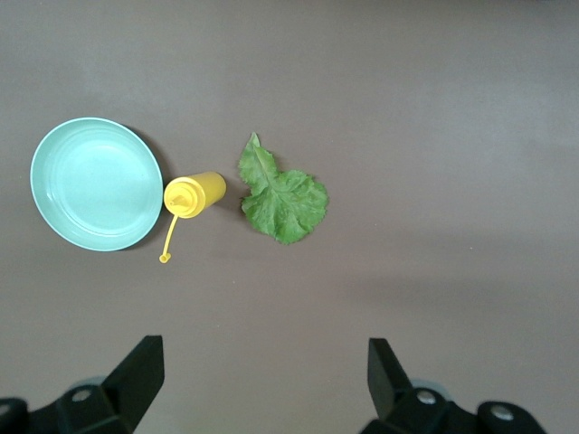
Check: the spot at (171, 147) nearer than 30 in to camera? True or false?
true

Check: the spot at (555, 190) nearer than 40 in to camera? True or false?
true

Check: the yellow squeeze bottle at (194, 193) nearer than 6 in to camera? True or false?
false

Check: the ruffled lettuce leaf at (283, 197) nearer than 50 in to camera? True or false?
true

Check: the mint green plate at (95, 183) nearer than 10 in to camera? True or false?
false

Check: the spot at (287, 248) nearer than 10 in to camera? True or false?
false

